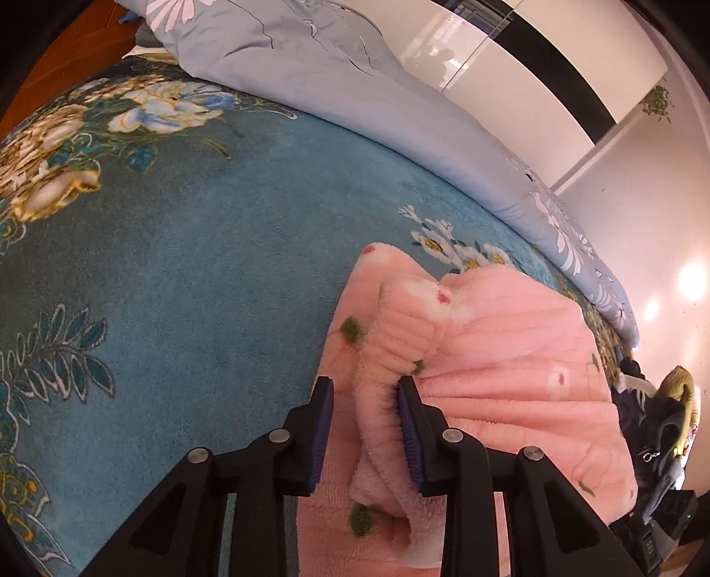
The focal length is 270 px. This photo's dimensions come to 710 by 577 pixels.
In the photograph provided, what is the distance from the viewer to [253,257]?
17.9cm

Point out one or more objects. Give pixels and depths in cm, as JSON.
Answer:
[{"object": "pink fleece garment", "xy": [488, 355], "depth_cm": 13.0}]

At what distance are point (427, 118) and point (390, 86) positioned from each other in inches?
5.40

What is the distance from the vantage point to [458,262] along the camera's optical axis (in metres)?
0.306

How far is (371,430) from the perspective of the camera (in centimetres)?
10.5

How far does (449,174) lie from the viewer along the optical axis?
392 mm

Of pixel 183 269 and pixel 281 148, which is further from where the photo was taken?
pixel 281 148

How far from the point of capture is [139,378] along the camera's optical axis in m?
0.107

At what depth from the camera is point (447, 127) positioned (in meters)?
0.461

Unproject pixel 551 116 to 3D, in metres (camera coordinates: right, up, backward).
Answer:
(1.207, 1.231, -1.039)

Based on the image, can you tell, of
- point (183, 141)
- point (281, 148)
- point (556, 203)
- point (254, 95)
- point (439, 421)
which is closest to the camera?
point (439, 421)

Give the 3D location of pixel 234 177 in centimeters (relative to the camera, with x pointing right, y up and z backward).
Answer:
(-11.3, 12.3, -20.8)

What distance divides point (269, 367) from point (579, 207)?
3.499 m

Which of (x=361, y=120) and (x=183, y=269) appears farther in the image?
(x=361, y=120)

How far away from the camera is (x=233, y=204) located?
19.4 cm

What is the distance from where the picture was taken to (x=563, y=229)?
0.592 metres

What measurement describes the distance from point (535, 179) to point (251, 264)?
138.9cm

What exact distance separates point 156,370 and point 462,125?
0.815 m
